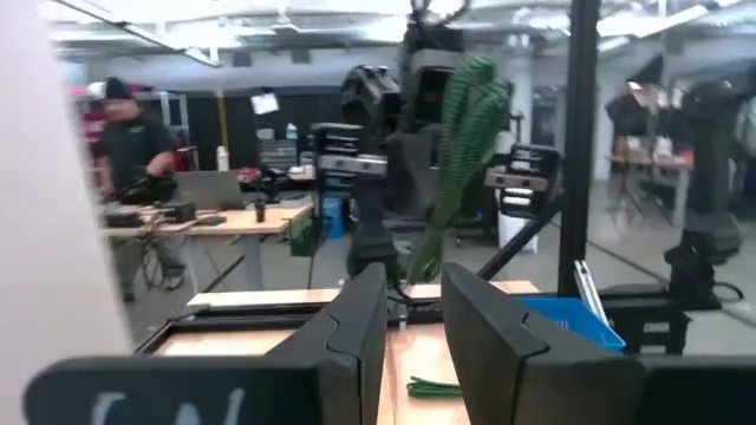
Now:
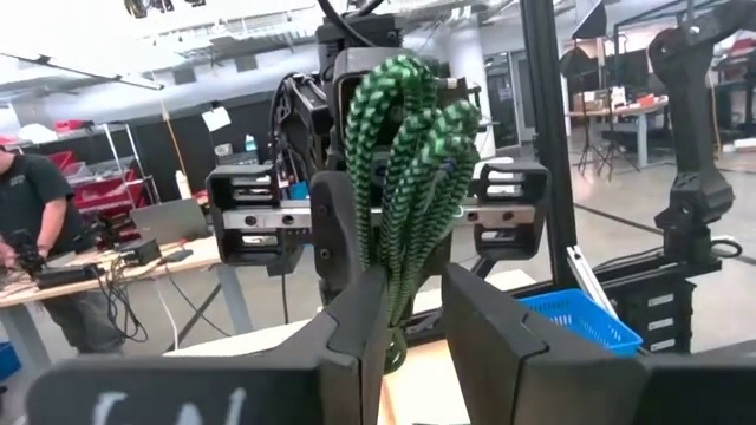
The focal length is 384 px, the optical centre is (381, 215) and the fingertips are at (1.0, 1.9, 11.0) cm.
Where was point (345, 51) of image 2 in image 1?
[422, 50]
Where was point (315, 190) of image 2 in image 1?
[391, 145]
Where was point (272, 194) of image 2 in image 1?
[355, 148]
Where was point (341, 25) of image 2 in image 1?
[421, 31]
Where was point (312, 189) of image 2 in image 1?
[388, 145]
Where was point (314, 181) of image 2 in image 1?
[390, 139]
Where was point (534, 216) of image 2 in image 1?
[546, 187]
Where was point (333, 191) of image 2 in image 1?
[406, 148]
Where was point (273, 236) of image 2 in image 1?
[346, 183]
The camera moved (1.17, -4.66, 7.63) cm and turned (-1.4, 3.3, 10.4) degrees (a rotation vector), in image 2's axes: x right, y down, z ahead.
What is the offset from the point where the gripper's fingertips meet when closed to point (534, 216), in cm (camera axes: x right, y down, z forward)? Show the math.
Same point in image 1: (546, 187)
Lens distortion: small
With the camera's turn undone = (546, 187) rotated by (1.4, -3.3, -10.4) degrees = (513, 152)
Disparity in y = 152 - 216 = -64 px
Pixels from centre = 152 - 215 = -63 px
Depth = (focal length × move down - pixels from centre × move ahead) / disparity = (384 × (-4.66) - (-63) × 7.63) / (-64) = (-1789.44 - (-480.69)) / (-64) = -1308.75 / (-64) = 20.4 cm
Right of the camera = (x - centre x) × depth / focal length = (534 - 381) × 20.4 / 384 = 8.1 cm
Down from the camera = (y - centre y) × depth / focal length = (216 - 215) × 20.4 / 384 = 0.1 cm
Offset = (right, down, depth) - fingertips = (8.1, 0.1, 20.4) - (1.0, 1.9, 11.0) = (7.1, -1.8, 9.4) cm
Between the fingers? no
